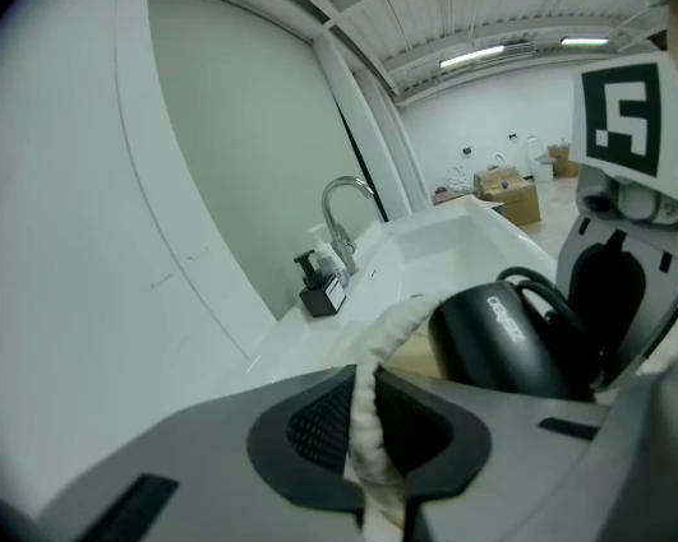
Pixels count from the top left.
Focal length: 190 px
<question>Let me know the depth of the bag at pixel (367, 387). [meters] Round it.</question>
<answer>Approximately 0.09 m</answer>
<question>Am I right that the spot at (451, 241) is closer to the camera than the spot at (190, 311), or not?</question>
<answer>No</answer>
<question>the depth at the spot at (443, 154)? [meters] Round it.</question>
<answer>Approximately 3.16 m</answer>
